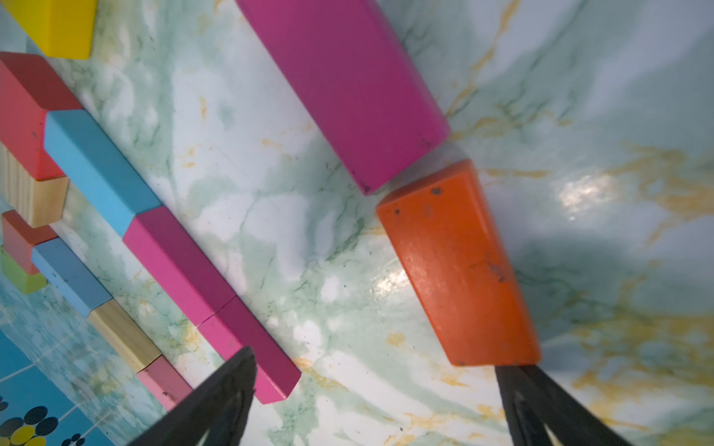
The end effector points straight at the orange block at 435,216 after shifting 1.7 centimeters right and 5.8 centimeters up.
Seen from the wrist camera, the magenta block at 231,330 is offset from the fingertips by 7.5 centimeters left.
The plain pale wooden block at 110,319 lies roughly 24.0 centimeters from the fingertips.
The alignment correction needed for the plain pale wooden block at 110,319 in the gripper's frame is 21.3 centimeters left and 7.1 centimeters down.
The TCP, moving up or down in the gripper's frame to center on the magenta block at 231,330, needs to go 2.1 centimeters down.
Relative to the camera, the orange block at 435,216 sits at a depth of 6.9 centimeters.
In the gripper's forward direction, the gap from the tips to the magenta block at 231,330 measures 3.0 centimeters.
